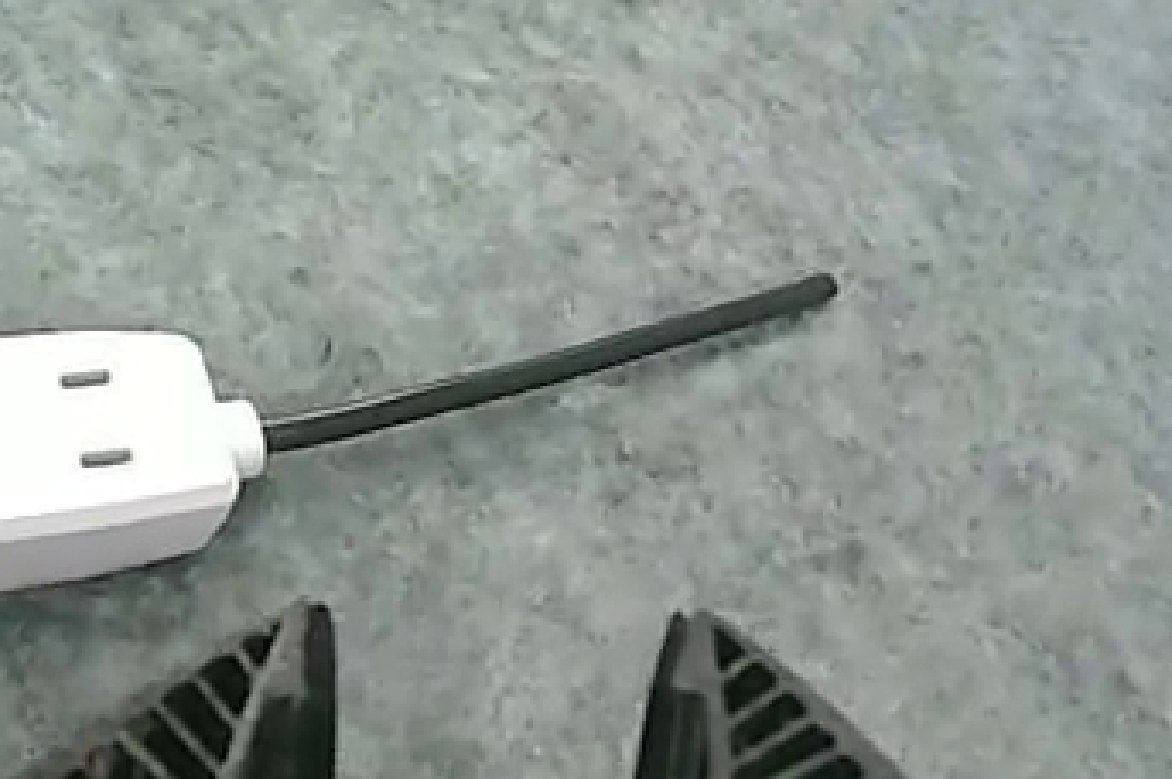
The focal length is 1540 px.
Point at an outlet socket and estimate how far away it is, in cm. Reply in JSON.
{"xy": [18, 462], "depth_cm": 19.9}
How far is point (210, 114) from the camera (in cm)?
26.5
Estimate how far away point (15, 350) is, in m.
0.21
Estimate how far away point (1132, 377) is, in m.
0.33
